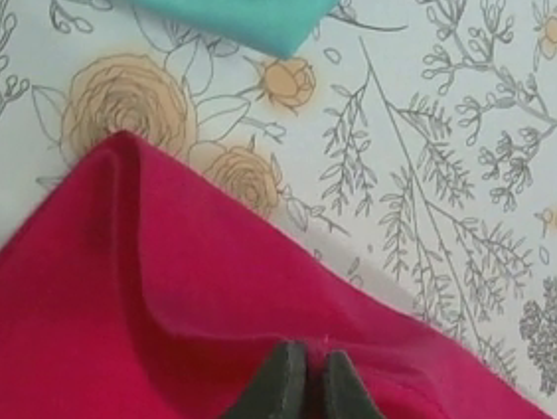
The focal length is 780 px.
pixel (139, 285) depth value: 9 in
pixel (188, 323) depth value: 8 in
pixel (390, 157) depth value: 11 in
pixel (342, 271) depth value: 11 in
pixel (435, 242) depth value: 12 in
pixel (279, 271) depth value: 9 in
